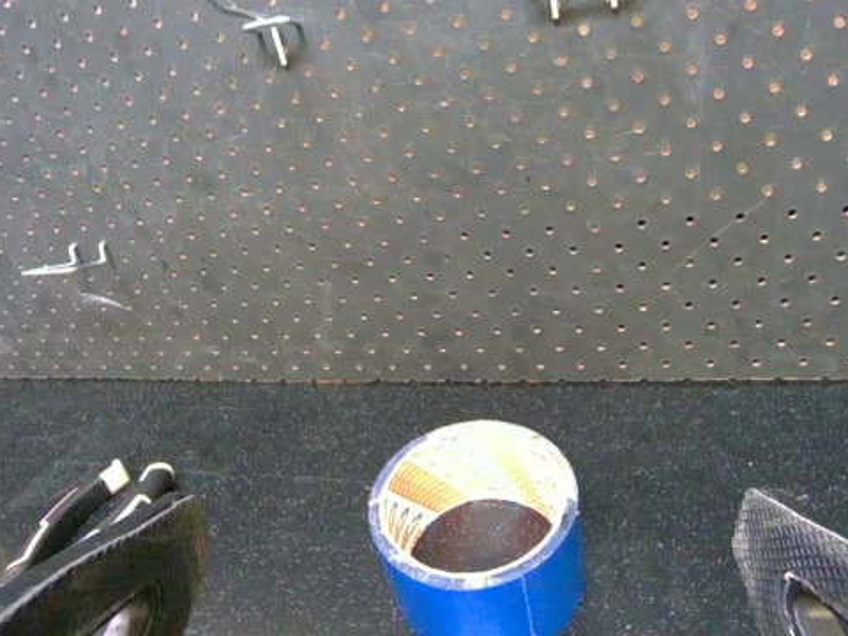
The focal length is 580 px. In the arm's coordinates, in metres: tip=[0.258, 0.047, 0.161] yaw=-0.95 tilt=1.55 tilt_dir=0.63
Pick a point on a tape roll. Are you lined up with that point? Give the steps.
Tape roll: at (477, 529)
Going straight down, the gripper lands: below the picture
Gap right in the picture ≈ -0.024 m
Gap up in the picture ≈ 0.129 m
Picture right, in the arm's axes = (cos(yaw), sin(yaw)) = (cos(-0.95), sin(-0.95)) = (0.582, -0.813)
Picture up, in the arm's axes = (-sin(yaw), cos(yaw)) = (0.813, 0.582)
Move = gap right × picture right + gap up × picture up = -0.024 × (0.582, -0.813) + 0.129 × (0.813, 0.582) = (0.091, 0.095) m
Goal = tip + move = (0.258, 0.047) + (0.091, 0.095) = (0.349, 0.142) m
Distance to move = √(0.091² + 0.095²) = 0.132 m
Lined up (within 0.02 m)? 0.132 ≥ 0.02, so no
